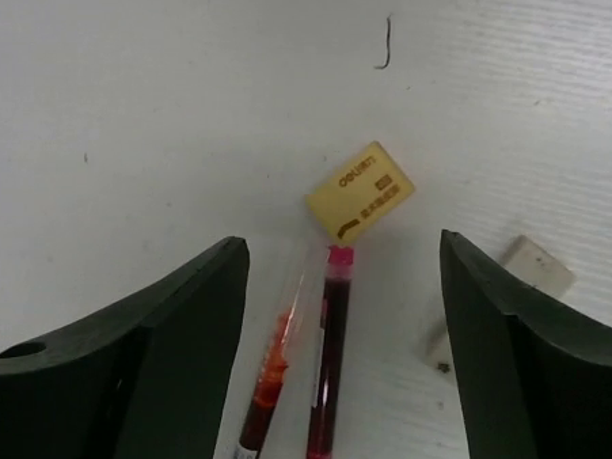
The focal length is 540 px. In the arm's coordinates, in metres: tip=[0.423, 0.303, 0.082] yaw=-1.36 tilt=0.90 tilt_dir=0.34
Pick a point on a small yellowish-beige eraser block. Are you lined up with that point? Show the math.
Small yellowish-beige eraser block: at (369, 186)
Spot straight below the gripper: (365, 233)
Gap right in the image ~ 0.002 m
Gap up in the image ~ 0.016 m
Image right, in the arm's axes = (cos(yaw), sin(yaw)) = (cos(-1.36), sin(-1.36)) = (0.209, -0.978)
Image up, in the arm's axes = (-sin(yaw), cos(yaw)) = (0.978, 0.209)
Move = gap right * image right + gap up * image up = 0.002 * (0.209, -0.978) + 0.016 * (0.978, 0.209) = (0.016, 0.001) m
Target = tip + move = (0.423, 0.303) + (0.016, 0.001) = (0.439, 0.304) m
Length of the move = sqrt(0.016**2 + 0.001**2) = 0.016 m
Lined up (within 0.02 m)? 0.016 < 0.02, so yes
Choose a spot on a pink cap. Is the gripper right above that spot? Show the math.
Pink cap: at (339, 254)
Spot straight below the gripper: (365, 233)
Gap right in the image ~ -0.010 m
Gap up in the image ~ -0.008 m
Image right, in the arm's axes = (cos(yaw), sin(yaw)) = (cos(-1.36), sin(-1.36)) = (0.209, -0.978)
Image up, in the arm's axes = (-sin(yaw), cos(yaw)) = (0.978, 0.209)
Move = gap right * image right + gap up * image up = -0.010 * (0.209, -0.978) + (-0.008) * (0.978, 0.209) = (-0.010, 0.008) m
Target = tip + move = (0.423, 0.303) + (-0.010, 0.008) = (0.413, 0.311) m
Length of the move = sqrt((-0.010)**2 + 0.008**2) = 0.013 m
Lined up (within 0.02 m)? 0.013 < 0.02, so yes
